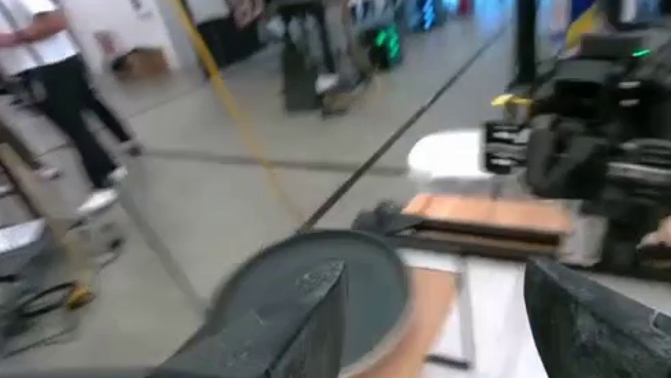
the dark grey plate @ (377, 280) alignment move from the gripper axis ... 31 millimetres left, 155 millimetres down
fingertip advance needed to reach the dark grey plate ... 277 millimetres
